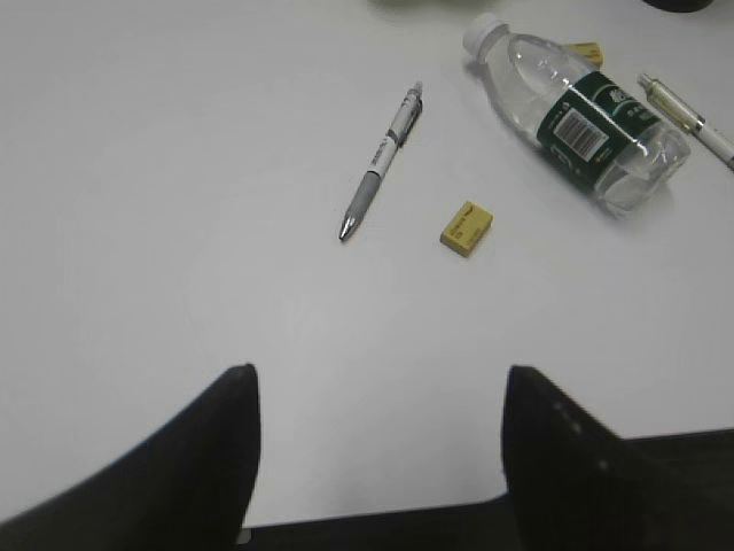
- Farther one, the grey-white pen at <383, 160> or the spot at <733, 408>?
- the grey-white pen at <383, 160>
- Next: depth of the yellow eraser at <467, 227> minus depth of the spot at <641, 467>.
- 290 mm
- how far is it the yellow eraser at <467, 227> to the grey-white pen at <383, 160>
- 78 mm
- distance from camera to the spot at <397, 255>?
- 371 mm
- Tell me the distance between the spot at <220, 292> and the spot at <719, 115>.
- 388 mm
